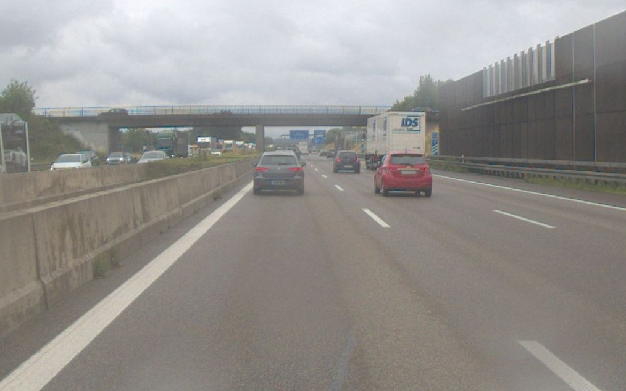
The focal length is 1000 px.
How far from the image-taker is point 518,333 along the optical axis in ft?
27.7

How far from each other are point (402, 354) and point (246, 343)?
1.22 m

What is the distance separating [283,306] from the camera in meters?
9.84

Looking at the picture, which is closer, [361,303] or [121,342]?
[121,342]

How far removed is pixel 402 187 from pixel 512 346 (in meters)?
24.6

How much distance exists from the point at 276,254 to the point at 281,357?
23.6 ft

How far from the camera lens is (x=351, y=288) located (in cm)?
1117

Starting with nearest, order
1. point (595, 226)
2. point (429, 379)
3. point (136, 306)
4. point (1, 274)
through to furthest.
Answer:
point (429, 379) → point (1, 274) → point (136, 306) → point (595, 226)

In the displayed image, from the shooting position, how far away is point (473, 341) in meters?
8.08

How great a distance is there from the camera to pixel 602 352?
7.69 meters

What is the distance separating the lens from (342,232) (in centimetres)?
1871

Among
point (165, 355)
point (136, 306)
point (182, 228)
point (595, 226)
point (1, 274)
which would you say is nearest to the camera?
point (165, 355)

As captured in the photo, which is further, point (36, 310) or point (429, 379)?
point (36, 310)

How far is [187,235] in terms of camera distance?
17.5m

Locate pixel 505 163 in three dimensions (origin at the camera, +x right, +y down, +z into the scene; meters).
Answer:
(11.51, -1.81, 59.65)

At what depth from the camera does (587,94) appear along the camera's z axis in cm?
4746

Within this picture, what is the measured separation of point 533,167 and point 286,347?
46.7 m

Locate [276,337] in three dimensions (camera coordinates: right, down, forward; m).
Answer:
(-0.30, 1.11, 8.22)

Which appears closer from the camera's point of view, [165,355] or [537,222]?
[165,355]

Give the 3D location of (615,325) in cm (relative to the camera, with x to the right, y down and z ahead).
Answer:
(268, 110, 889)

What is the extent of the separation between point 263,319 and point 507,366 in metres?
2.59

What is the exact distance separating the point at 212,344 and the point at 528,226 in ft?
43.0

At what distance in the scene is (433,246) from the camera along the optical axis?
631 inches
